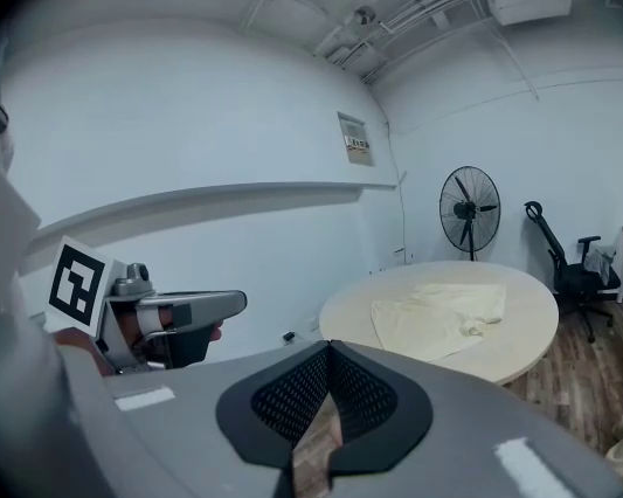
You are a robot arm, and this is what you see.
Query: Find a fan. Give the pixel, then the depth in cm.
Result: (470,211), 116.7 centimeters
